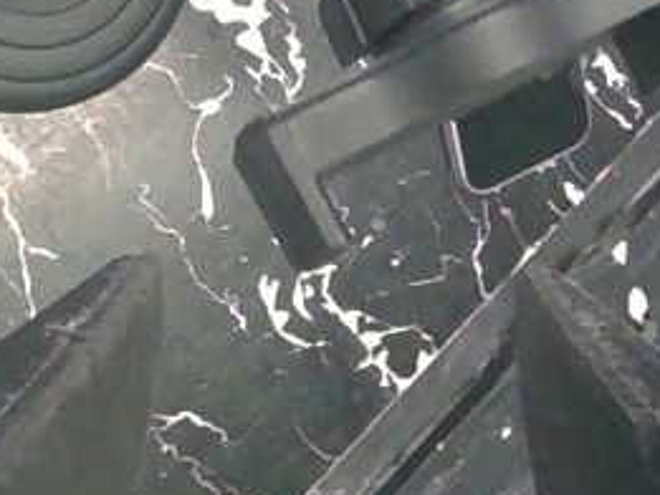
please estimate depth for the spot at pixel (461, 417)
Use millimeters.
479 mm
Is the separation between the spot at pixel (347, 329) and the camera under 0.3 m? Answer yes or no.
no
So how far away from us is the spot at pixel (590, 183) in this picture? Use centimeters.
48.5 cm
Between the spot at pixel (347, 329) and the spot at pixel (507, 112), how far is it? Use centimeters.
10.8 cm
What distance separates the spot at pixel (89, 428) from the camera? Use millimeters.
113 mm
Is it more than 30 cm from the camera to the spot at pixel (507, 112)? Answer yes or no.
yes
